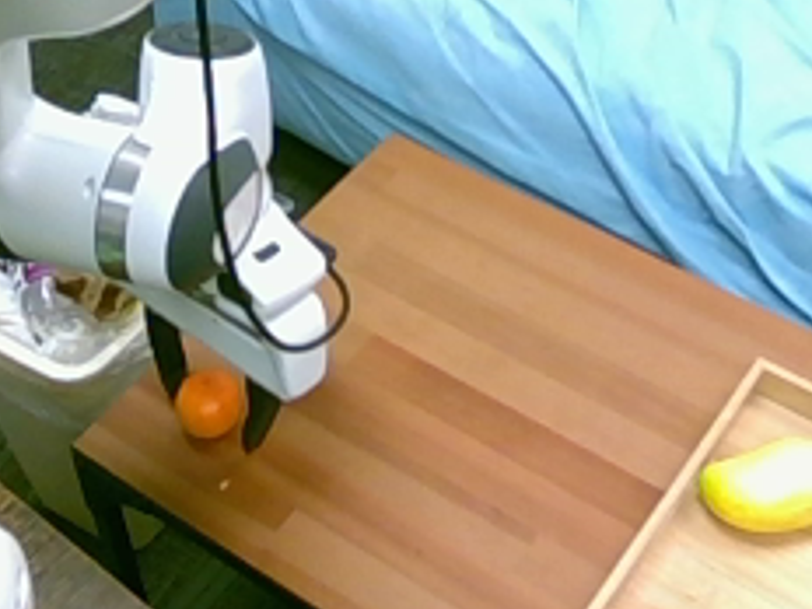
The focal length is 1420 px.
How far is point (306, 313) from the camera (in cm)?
98.0
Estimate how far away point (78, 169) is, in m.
0.849
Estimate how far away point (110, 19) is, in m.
0.684
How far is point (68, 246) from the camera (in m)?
0.856
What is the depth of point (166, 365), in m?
1.119
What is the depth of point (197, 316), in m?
1.038
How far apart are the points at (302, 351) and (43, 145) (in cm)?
24.1
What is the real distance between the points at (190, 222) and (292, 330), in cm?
16.2
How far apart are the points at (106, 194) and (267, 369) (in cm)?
22.1
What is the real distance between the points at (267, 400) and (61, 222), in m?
0.274
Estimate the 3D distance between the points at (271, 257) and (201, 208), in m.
0.137
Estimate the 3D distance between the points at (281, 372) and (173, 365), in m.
0.153
